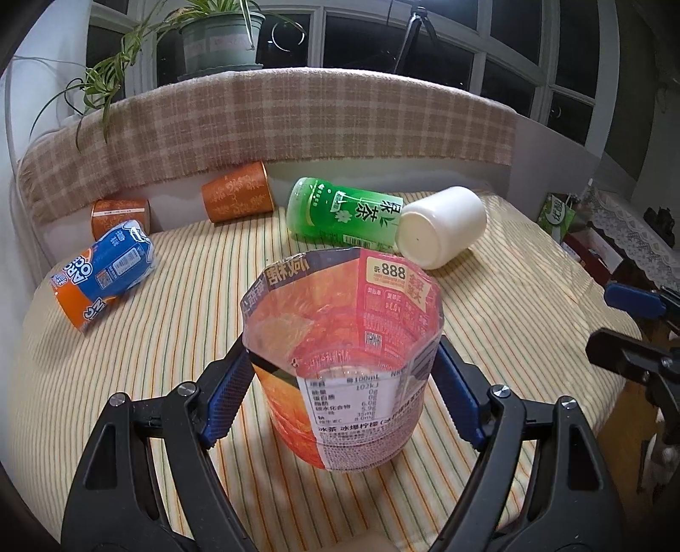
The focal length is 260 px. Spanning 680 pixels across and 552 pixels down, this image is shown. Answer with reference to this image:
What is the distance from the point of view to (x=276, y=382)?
2.97 inches

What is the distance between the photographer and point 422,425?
145 mm

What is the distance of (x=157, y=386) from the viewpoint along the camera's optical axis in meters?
0.146

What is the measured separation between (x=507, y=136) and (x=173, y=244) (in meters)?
0.612

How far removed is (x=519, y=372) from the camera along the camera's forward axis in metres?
0.172

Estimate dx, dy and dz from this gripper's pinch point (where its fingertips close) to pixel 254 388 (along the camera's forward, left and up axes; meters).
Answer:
(0.029, 0.059, -0.047)

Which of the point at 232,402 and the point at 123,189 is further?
the point at 123,189

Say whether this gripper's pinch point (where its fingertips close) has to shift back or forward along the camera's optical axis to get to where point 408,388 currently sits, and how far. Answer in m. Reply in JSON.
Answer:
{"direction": "back", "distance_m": 0.053}

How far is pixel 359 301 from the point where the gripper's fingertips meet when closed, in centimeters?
2.1

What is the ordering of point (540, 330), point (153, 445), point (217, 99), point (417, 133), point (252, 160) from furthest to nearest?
point (417, 133) > point (252, 160) > point (217, 99) > point (540, 330) > point (153, 445)

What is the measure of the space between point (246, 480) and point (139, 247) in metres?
0.223

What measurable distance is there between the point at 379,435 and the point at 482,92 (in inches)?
64.44

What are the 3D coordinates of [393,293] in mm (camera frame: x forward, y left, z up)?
(125, -25, -12)

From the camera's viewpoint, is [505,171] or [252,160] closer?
[252,160]

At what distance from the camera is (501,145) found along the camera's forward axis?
0.415 meters

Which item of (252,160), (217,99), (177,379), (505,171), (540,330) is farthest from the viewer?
(505,171)

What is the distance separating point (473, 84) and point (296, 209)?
145.3 cm

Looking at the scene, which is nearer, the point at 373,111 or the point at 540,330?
the point at 540,330

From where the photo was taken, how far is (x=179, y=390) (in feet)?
0.220

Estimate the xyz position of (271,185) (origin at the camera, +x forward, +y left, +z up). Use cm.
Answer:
(34.6, 9.7, 11.8)

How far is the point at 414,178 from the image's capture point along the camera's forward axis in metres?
0.419

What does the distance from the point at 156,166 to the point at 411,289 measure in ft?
1.132

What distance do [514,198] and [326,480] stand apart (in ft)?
2.320

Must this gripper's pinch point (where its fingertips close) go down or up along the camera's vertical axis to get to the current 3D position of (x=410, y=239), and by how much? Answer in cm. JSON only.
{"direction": "up", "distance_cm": 6.5}

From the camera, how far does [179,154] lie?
26.7 cm

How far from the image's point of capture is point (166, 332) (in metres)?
0.185

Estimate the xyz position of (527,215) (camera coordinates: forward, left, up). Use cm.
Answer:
(62.8, -55.9, 16.3)
